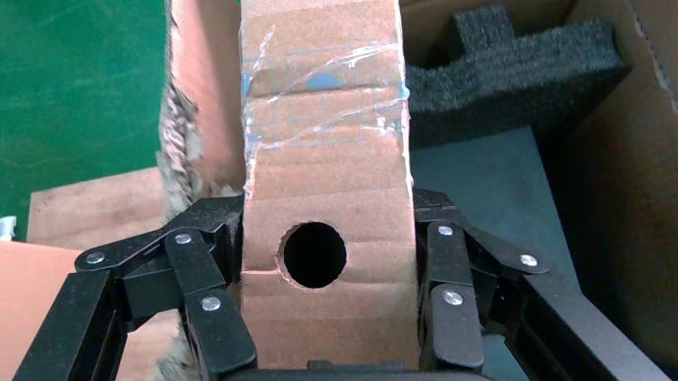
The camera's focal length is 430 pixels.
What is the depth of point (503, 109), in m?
0.335
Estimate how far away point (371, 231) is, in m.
0.126
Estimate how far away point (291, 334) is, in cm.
12.3
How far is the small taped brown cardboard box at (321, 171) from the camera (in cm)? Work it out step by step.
Actual size ≈ 5.0 cm
Edges: (247, 173), (409, 169)
Size in the image = √((409 − 247)² + (173 − 169)²) = 162 px
Depth = focal length × actual size ÷ size in the image = 430 × 5.0 ÷ 162 = 13.3 cm
